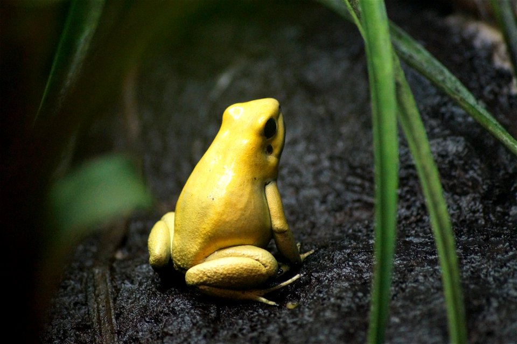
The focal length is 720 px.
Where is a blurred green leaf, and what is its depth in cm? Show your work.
Position in the image: (96, 194)
Edges: (51, 213), (139, 175)
Apparent size = √((139 - 51)² + (213 - 175)²) = 96 px
True size ≈ 1.6 cm
Depth = focal length × true size / apparent size = 720 × 1.6 / 96 = 12.0 cm
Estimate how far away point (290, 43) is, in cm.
14.5
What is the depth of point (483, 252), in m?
0.086
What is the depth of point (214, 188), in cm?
8.5
